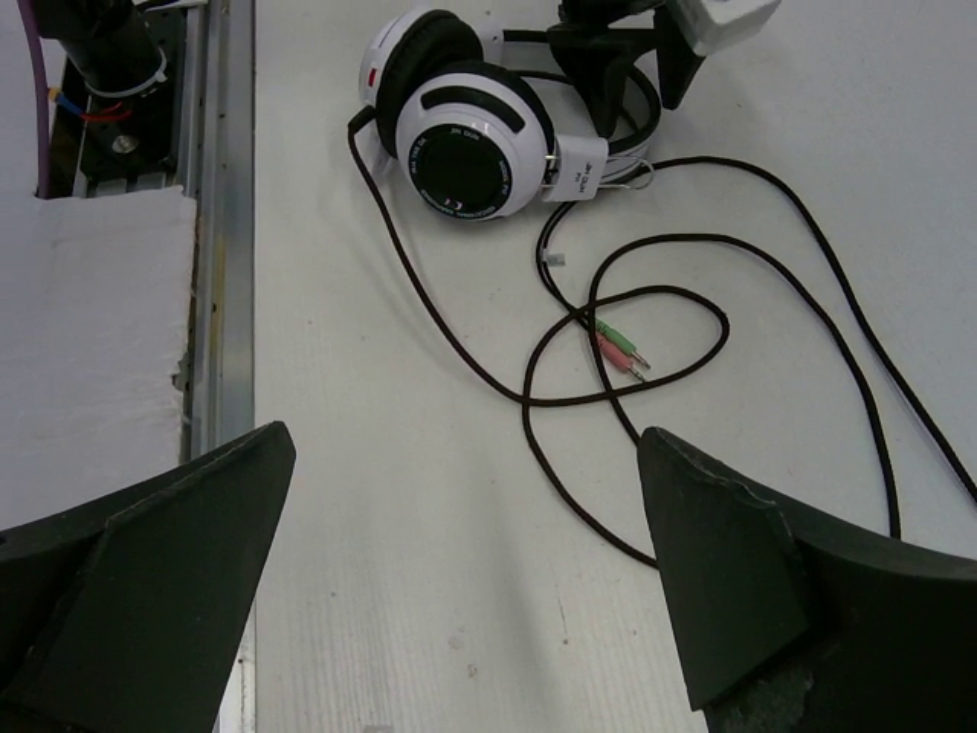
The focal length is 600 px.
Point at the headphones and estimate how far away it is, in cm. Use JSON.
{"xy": [469, 133], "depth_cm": 34.6}
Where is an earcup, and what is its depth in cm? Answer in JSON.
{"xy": [438, 41], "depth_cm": 37.2}
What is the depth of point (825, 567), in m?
0.072
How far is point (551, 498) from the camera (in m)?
0.328
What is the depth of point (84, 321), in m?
0.393
